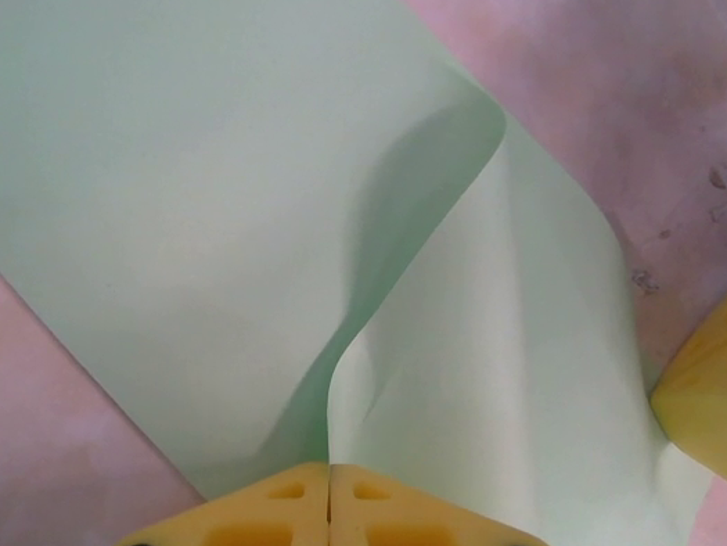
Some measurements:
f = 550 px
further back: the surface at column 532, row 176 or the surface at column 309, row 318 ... The surface at column 532, row 176
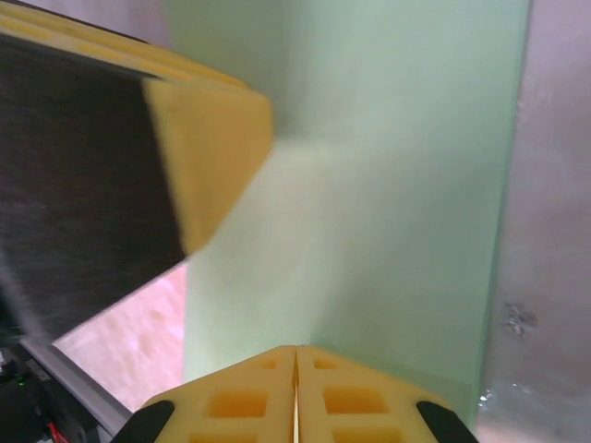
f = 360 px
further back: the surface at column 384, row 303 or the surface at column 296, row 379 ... The surface at column 384, row 303
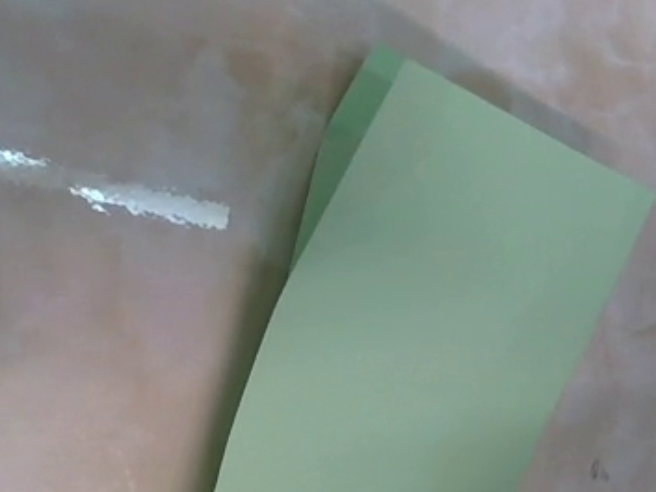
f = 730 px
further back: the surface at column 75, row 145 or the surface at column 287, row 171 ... The surface at column 287, row 171
